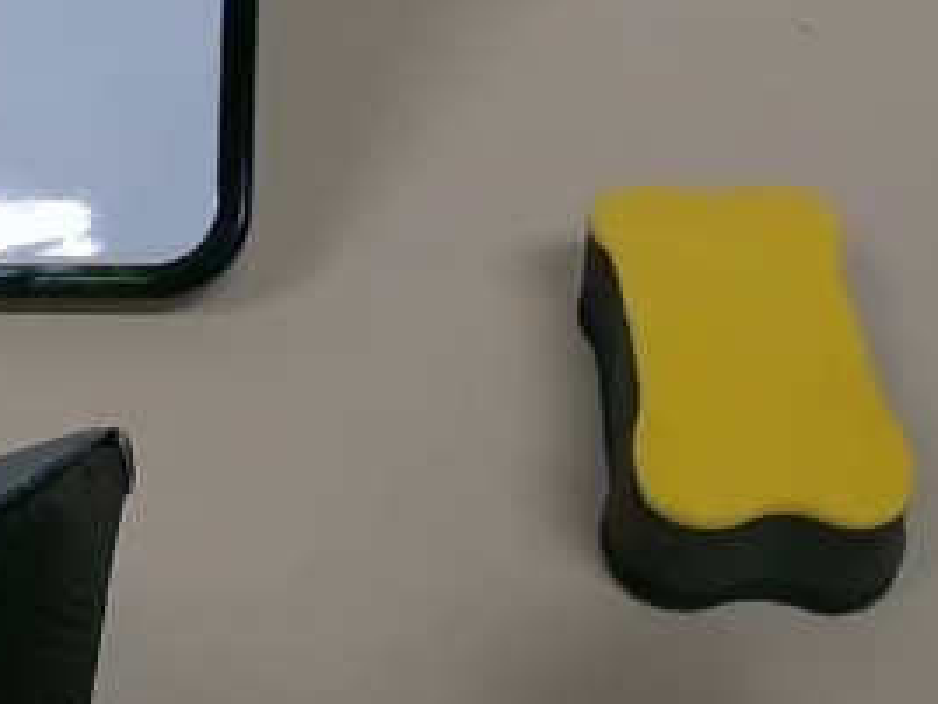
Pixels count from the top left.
For a two-finger grasp, how wide is the eraser? -> roughly 3.9 cm
